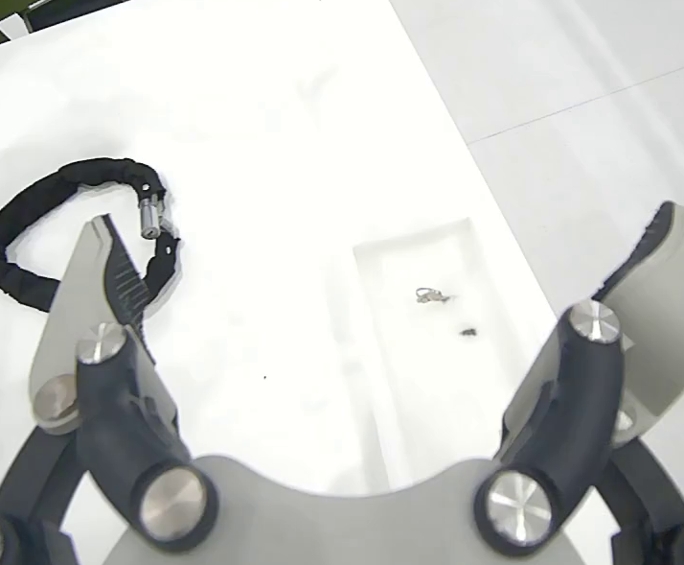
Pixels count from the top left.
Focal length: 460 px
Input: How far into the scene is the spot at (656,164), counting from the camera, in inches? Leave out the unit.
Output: 43.8
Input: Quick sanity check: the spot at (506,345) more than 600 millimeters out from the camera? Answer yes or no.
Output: No
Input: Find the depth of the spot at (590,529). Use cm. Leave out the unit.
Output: 42.1
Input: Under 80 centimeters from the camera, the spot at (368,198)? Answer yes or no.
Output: Yes
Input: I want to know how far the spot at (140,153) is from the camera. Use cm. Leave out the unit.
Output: 54.0
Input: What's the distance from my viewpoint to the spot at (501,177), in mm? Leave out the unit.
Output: 1133
